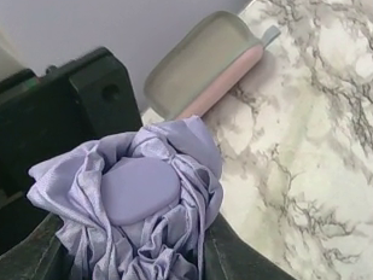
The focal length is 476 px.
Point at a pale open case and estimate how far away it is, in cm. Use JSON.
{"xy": [205, 65], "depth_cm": 69.6}
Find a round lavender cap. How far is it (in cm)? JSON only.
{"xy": [139, 188], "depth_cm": 11.2}
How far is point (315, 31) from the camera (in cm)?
60.2
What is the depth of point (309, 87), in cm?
56.7
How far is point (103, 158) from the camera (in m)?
0.116
